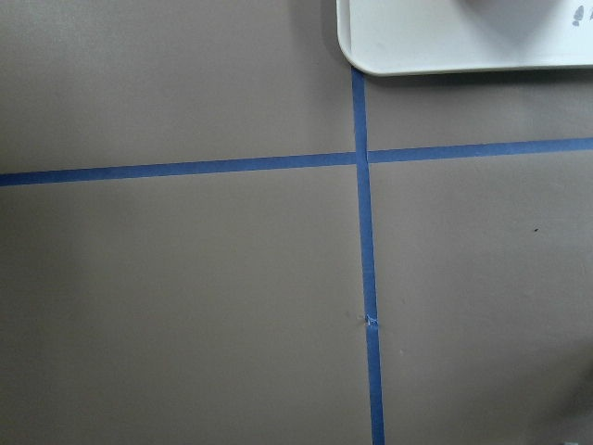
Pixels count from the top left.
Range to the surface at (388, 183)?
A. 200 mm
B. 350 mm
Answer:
B
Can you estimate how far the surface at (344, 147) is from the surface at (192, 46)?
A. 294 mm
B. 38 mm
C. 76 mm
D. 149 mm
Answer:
D
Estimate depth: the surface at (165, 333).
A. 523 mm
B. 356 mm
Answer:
B
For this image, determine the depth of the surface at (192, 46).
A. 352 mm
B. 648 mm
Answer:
A
